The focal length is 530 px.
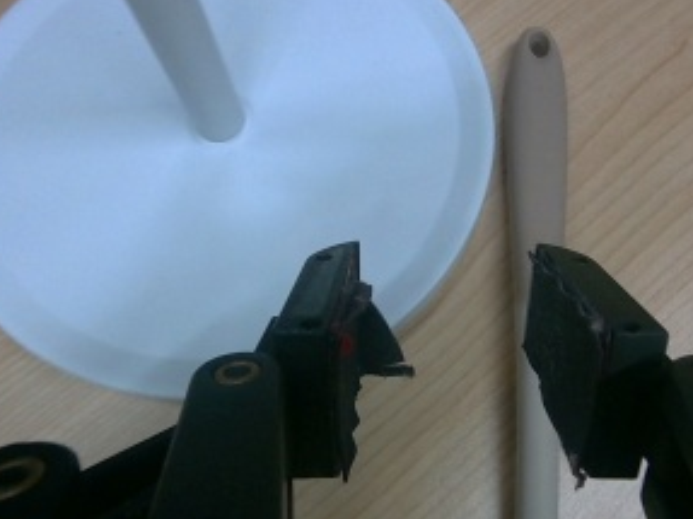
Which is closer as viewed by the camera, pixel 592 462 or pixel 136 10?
pixel 592 462

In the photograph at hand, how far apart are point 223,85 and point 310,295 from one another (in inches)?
4.84

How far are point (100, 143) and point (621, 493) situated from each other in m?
0.23

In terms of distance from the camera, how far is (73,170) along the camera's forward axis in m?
0.21

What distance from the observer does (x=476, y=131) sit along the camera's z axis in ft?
0.65

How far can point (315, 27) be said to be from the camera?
0.22 m

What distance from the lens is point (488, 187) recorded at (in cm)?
20.3

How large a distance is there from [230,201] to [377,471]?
0.360ft

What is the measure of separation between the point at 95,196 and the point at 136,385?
0.07 m

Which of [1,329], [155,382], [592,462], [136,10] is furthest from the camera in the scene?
[1,329]

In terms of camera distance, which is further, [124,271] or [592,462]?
[124,271]

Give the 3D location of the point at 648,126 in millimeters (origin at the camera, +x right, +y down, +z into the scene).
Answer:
(125, -55, 206)

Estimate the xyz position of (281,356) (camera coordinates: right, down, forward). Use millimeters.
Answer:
(-9, 14, 77)

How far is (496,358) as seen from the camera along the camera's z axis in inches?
7.18

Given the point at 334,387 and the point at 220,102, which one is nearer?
the point at 334,387

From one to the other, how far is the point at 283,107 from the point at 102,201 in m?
0.08

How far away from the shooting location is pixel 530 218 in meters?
0.18

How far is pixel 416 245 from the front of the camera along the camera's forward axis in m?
0.19

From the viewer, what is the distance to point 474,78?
0.21 m

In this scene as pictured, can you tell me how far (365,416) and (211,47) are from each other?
0.429 feet

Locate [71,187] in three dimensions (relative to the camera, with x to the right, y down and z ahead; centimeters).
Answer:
(-10.1, -2.7, 20.5)

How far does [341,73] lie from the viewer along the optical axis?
8.37 inches

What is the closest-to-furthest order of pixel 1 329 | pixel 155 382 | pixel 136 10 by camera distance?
pixel 136 10 → pixel 155 382 → pixel 1 329
